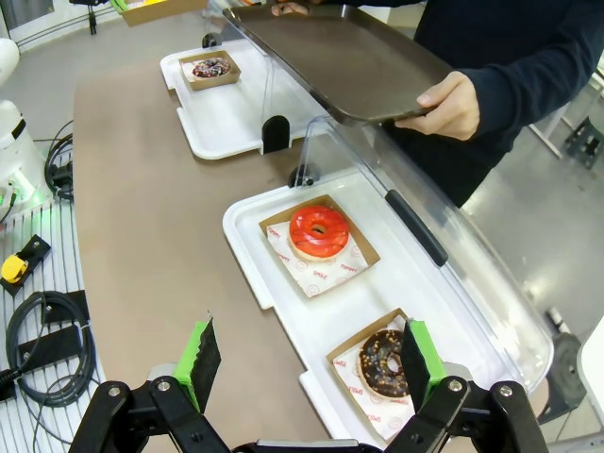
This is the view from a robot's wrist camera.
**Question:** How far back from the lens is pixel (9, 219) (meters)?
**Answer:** 0.640 meters

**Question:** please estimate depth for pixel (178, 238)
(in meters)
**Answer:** 0.514 meters

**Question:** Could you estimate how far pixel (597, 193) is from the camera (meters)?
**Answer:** 2.291 meters

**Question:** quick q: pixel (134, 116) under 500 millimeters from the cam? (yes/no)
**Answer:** No

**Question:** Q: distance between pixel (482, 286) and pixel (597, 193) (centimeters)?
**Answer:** 317.8 centimeters

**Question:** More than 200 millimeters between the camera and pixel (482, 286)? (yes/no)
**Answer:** Yes

